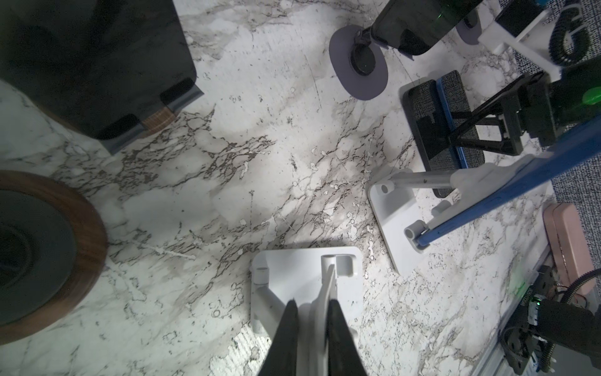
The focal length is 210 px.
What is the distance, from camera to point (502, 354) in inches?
13.25

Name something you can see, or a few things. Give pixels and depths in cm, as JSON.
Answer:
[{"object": "round-based stand", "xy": [358, 65], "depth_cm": 24.3}]

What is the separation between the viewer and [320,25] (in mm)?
232

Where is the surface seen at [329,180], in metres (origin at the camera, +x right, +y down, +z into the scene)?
(0.022, -0.013, 0.223)

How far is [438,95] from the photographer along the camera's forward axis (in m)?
0.30

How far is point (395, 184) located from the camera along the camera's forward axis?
22.8 cm

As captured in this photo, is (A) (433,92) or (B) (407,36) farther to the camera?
(A) (433,92)

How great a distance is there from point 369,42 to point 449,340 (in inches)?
14.78

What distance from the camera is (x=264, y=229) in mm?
191

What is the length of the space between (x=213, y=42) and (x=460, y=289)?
412 millimetres

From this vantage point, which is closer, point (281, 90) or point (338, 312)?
point (338, 312)

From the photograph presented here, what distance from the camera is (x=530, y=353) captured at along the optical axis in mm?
342

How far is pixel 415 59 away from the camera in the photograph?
29.6cm

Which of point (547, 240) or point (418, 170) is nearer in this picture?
point (418, 170)

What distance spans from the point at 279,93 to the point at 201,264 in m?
0.16

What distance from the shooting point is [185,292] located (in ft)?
0.53

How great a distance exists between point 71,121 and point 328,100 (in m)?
0.20

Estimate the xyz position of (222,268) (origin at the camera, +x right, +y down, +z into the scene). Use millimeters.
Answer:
(-72, 59, 174)
